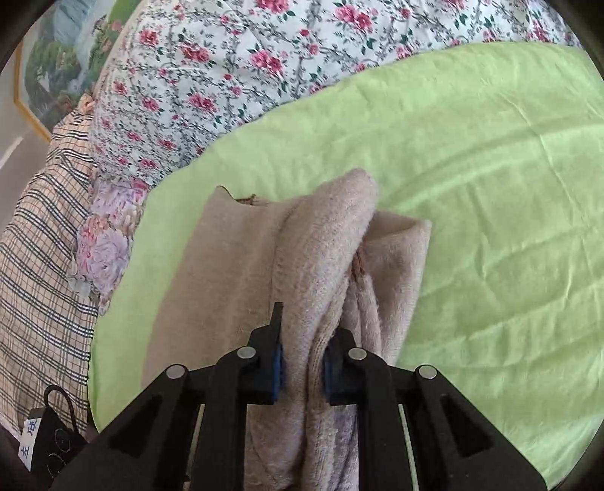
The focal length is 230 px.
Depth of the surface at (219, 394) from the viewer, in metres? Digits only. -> 0.060
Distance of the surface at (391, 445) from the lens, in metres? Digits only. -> 0.041
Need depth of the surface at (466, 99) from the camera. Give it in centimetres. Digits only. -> 15.6
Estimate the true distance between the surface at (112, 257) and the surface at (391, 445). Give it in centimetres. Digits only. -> 77.2
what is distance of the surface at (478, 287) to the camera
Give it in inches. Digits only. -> 4.4
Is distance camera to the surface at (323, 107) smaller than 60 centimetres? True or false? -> True.
